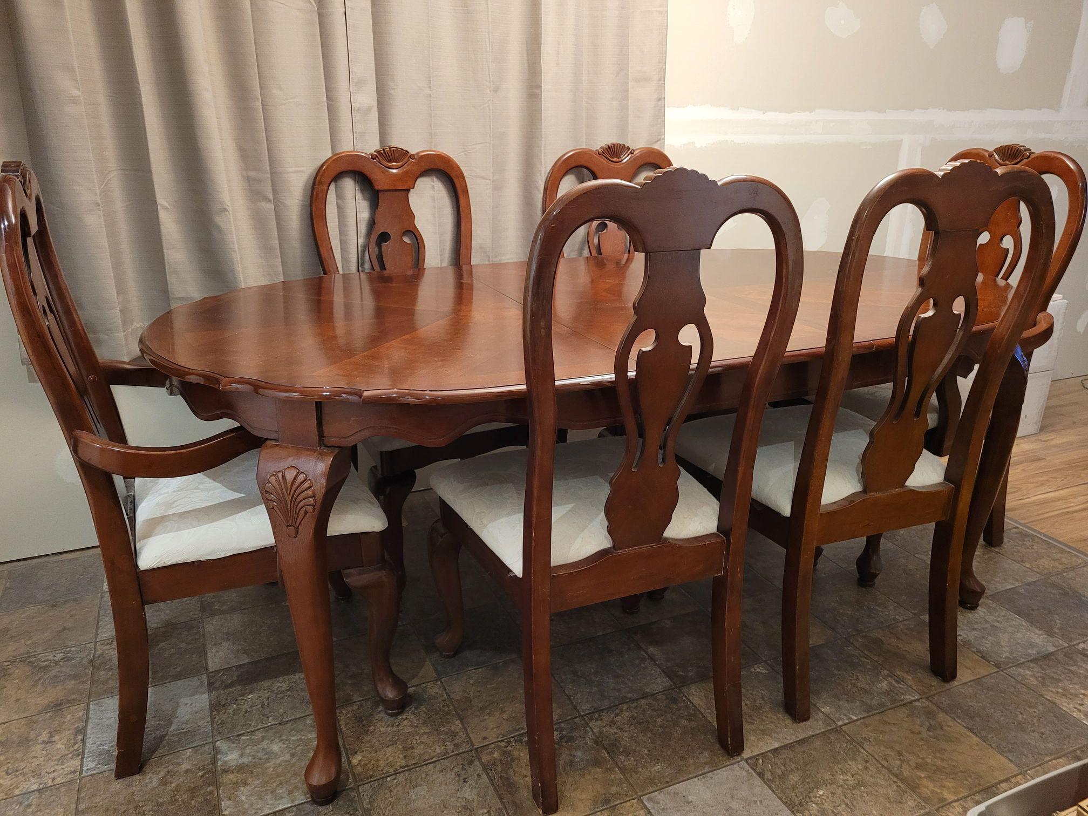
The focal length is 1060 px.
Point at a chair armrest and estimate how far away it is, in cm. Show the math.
Position in the image: (163, 456)
Edge pixels: (76, 456), (263, 441)
Size in the image = √((263 − 76)² + (456 − 441)²) = 188 px
True size ≈ 31.7 cm
Depth = focal length × true size ÷ size in the image = 1060 × 31.7 ÷ 188 = 178.7 cm
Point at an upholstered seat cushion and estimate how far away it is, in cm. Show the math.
Position in the image: (572, 501)
Edge pixels: (435, 492), (716, 507)
Size in the image = √((716 − 435)² + (507 − 492)²) = 281 px
True size ≈ 52.2 cm
Depth = focal length × true size ÷ size in the image = 1060 × 52.2 ÷ 281 = 196.9 cm
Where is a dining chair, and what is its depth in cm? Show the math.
Position in the image: (890, 453)
Edge pixels: (786, 705), (986, 165)
Size in the image = √((986 − 786)² + (705 − 165)²) = 576 px
True size ≈ 111.3 cm
Depth = focal length × true size ÷ size in the image = 1060 × 111.3 ÷ 576 = 204.8 cm
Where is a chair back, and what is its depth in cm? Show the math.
Position in the image: (666, 360)
Edge pixels: (614, 546), (699, 174)
Size in the image = √((699 − 614)² + (546 − 174)²) = 382 px
True size ≈ 61.3 cm
Depth = focal length × true size ÷ size in the image = 1060 × 61.3 ÷ 382 = 170.1 cm
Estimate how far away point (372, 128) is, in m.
2.815
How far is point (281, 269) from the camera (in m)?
2.803
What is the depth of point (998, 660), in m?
2.335
